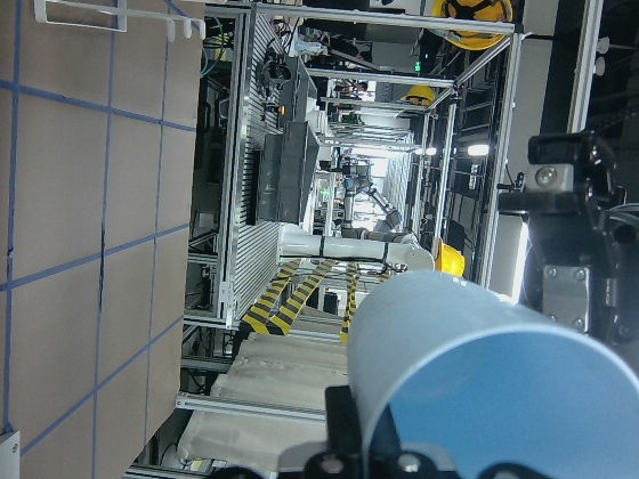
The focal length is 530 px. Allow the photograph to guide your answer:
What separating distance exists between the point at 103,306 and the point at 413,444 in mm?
845

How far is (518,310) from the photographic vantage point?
0.14 m

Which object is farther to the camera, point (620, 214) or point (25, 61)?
point (25, 61)

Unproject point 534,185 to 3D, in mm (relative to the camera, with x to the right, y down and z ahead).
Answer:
(93, -24, 230)

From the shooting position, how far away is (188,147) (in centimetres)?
128.8

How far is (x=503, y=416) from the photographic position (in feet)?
0.61

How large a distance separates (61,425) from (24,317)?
22.9 cm

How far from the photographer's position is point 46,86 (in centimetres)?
67.8

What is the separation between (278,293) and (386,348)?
2.44m

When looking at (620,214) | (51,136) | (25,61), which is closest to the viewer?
(620,214)

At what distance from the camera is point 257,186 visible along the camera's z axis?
7.009 feet

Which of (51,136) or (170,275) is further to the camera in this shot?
(170,275)

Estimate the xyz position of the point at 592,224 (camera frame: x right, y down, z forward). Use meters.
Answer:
(0.125, -0.007, 0.242)

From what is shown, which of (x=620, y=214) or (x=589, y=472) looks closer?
(x=589, y=472)

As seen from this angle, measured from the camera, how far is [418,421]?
7.85 inches

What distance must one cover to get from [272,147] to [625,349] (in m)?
1.84

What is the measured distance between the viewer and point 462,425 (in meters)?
0.20

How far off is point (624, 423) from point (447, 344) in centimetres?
5.7

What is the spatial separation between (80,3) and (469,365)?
2.429 ft

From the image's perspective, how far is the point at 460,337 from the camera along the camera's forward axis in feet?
0.42

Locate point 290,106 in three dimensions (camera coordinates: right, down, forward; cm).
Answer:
(-13.0, -59.3, 234.5)

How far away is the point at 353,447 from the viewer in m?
0.12

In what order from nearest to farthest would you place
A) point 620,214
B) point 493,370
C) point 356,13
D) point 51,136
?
point 493,370, point 620,214, point 51,136, point 356,13
